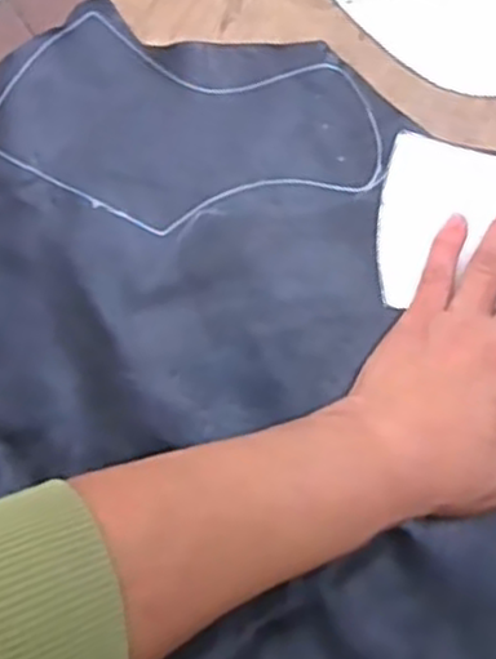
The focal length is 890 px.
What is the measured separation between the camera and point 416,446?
371mm

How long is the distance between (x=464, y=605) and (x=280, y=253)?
6.97 inches

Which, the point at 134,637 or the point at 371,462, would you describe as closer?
the point at 134,637

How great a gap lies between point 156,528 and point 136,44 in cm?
25.0

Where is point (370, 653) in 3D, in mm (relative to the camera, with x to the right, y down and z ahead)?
(53, 138, 403)

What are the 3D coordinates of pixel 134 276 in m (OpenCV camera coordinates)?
(-0.054, -0.026, 0.428)

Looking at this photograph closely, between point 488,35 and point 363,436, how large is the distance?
8.79 inches

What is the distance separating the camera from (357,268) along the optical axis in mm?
427

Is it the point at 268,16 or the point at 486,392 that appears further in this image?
the point at 268,16

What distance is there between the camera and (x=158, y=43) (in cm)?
44.6

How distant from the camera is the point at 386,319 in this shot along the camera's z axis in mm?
423

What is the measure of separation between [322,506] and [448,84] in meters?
0.225

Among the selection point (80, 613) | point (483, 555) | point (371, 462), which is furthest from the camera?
point (483, 555)

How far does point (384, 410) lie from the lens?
38.1 cm

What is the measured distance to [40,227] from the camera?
1.413 feet

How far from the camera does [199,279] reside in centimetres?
42.9

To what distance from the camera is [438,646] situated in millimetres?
405

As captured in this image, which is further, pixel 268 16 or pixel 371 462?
pixel 268 16

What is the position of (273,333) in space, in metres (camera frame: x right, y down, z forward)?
(0.012, 0.001, 0.423)

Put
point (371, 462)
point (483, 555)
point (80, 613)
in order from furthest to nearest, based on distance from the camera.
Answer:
point (483, 555), point (371, 462), point (80, 613)

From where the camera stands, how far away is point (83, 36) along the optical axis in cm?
44.0

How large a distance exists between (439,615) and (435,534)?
0.110ft

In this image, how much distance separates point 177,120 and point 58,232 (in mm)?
81
